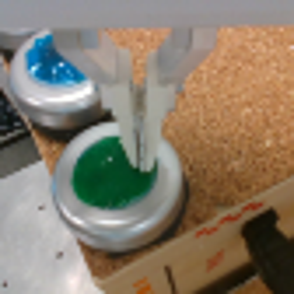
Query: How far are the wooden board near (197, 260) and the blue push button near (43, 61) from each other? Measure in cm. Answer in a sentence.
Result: The segment joining the wooden board near (197, 260) and the blue push button near (43, 61) has a length of 17.9 centimeters.
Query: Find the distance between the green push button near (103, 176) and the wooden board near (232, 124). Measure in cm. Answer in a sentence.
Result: The 3D distance between the green push button near (103, 176) and the wooden board near (232, 124) comes to 9.5 centimeters.
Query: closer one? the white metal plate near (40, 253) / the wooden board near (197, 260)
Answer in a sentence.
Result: Comparing the white metal plate near (40, 253) and the wooden board near (197, 260), the smaller distance from the camera belongs to the wooden board.
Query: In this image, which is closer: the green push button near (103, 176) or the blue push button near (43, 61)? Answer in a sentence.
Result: Weighing the green push button near (103, 176) against the blue push button near (43, 61) for camera distance, the nearer is the green push button.
